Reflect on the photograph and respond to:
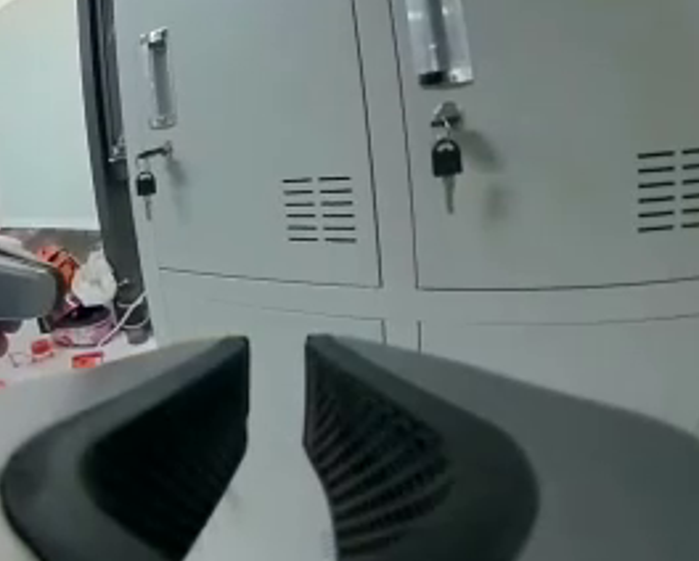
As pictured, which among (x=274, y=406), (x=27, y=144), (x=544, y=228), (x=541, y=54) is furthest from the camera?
(x=27, y=144)

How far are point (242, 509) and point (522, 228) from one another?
51.4cm

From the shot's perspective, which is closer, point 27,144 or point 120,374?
point 120,374

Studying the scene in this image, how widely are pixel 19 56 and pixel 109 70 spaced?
90.9 centimetres

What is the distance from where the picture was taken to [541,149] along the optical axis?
28.3 cm

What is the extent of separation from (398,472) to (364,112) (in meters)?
0.28

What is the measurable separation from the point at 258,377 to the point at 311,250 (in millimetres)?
169

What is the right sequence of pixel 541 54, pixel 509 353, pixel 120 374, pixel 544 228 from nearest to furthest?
pixel 120 374
pixel 541 54
pixel 544 228
pixel 509 353

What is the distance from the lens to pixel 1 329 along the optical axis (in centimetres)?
17.8

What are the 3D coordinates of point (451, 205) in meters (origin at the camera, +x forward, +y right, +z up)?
(0.319, 0.082, 0.057)

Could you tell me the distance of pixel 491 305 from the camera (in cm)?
34.1

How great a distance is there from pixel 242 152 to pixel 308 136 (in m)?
0.07

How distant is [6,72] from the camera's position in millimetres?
1519

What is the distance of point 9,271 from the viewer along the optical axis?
0.15m

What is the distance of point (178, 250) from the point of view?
424 millimetres

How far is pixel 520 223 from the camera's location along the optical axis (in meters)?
0.31

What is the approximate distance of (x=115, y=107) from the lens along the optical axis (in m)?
1.28

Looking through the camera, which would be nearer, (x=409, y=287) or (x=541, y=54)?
(x=541, y=54)

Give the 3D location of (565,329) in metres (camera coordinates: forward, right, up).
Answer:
(0.331, 0.175, -0.047)

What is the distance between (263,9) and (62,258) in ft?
4.93

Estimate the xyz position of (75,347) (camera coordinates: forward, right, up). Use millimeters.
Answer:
(1260, -939, -297)

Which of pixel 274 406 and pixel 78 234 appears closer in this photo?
pixel 274 406

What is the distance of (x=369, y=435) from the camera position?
3.88 inches
